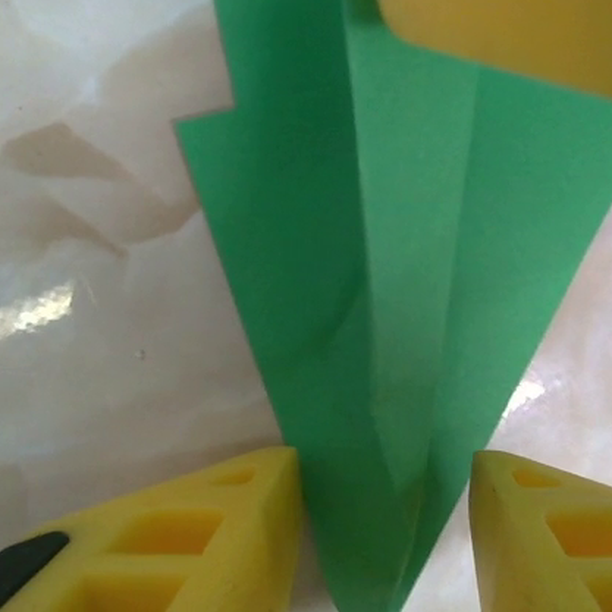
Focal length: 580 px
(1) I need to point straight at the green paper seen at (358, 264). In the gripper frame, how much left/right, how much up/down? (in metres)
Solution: Move 0.004 m left and 0.031 m up.
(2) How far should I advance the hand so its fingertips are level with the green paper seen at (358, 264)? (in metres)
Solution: Estimated 0.015 m.
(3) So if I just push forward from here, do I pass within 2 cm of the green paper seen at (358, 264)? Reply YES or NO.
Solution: NO.
